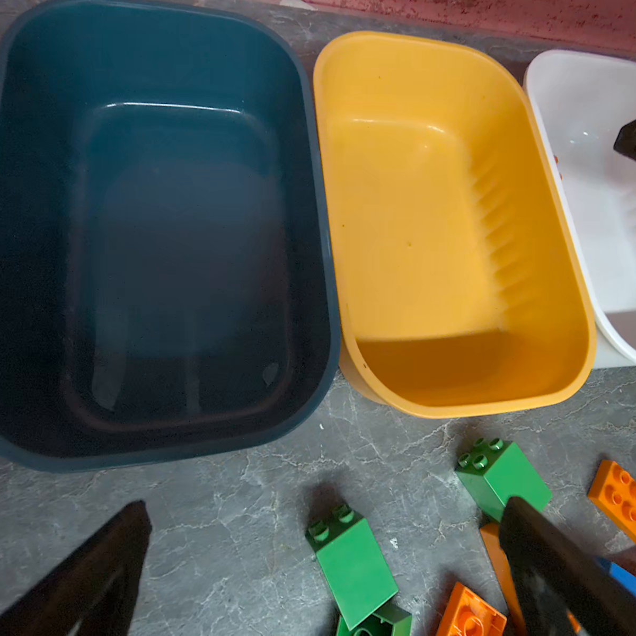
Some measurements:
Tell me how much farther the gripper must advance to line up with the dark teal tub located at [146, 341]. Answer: 13.2 cm
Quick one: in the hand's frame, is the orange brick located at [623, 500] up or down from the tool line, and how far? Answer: Down 14.1 cm
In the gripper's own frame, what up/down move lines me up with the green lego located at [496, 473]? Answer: Down 9.2 cm
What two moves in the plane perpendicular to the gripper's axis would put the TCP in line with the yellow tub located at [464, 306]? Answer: Right 11.2 cm, down 3.1 cm
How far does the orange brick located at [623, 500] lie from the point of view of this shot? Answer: 26.0 cm
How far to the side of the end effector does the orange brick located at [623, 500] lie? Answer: Right 21.9 cm
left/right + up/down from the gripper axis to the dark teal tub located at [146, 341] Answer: Left 10.8 cm, down 2.5 cm
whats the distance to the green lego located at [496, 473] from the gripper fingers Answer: 16.8 cm
